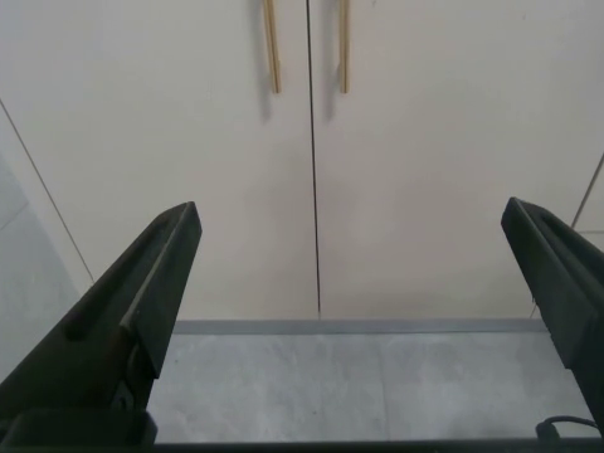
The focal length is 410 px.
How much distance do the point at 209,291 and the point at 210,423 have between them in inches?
9.34

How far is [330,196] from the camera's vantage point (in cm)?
56.5

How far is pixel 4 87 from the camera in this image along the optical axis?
48.5 centimetres

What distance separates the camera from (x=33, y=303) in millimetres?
605

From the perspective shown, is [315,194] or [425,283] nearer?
[315,194]

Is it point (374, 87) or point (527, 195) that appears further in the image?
point (527, 195)

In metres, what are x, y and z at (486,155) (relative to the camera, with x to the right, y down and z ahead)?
(0.233, -0.090, 0.512)

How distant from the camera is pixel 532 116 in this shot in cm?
47.6

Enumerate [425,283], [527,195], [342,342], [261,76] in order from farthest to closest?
[342,342] > [425,283] > [527,195] > [261,76]

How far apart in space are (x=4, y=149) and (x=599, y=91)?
72.1 centimetres

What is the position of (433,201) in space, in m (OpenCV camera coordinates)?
(0.181, -0.034, 0.562)

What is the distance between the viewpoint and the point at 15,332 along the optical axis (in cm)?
57.4

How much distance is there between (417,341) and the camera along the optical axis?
814 mm

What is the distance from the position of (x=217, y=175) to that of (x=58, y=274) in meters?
0.32

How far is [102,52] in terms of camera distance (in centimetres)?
45.5

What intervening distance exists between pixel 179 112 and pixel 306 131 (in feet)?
0.49

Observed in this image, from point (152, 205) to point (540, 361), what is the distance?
73.8 centimetres

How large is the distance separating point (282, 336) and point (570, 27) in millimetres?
685

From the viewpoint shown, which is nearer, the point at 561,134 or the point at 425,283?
the point at 561,134

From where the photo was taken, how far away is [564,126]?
0.48 m

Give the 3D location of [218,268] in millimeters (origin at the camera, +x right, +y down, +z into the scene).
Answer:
(-131, 66, 660)

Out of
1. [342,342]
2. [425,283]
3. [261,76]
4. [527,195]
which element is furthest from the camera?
[342,342]

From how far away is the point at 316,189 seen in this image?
55.8cm
